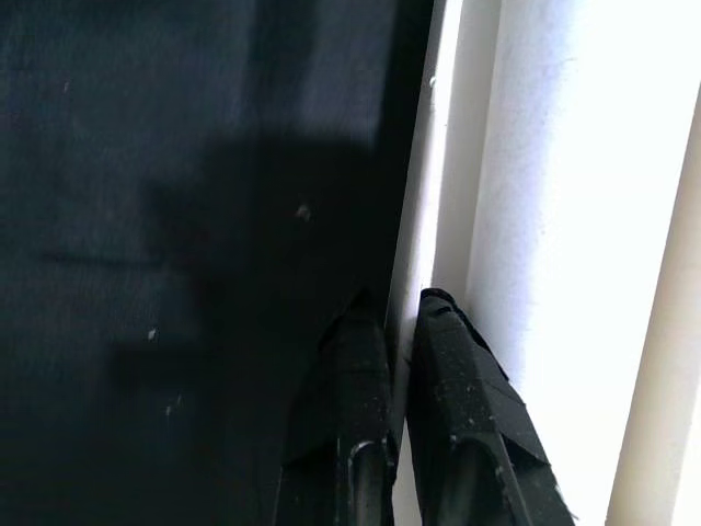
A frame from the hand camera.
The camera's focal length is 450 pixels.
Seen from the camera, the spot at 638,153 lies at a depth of 8.6 cm.
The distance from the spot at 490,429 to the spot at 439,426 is 0.7 cm.
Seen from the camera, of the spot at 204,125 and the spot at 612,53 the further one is the spot at 204,125.
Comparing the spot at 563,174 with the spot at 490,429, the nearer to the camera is the spot at 490,429.
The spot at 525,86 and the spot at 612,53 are 1.8 cm apart.
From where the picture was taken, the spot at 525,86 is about 8.0 cm away.
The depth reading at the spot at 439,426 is 6.4 cm.
